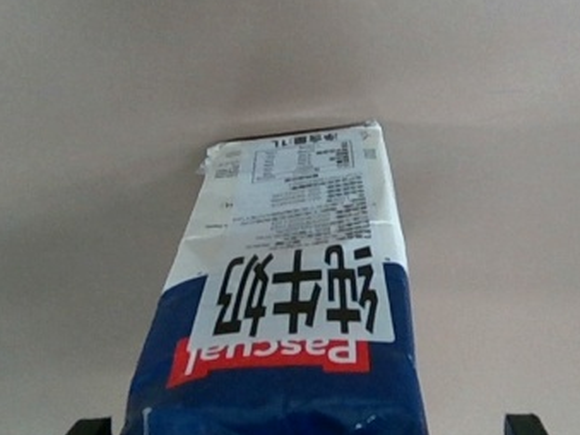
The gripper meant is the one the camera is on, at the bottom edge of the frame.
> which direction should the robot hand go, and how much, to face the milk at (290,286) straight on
left 0.5 centimetres, up 3.4 centimetres
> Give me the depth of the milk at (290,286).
16.4 centimetres
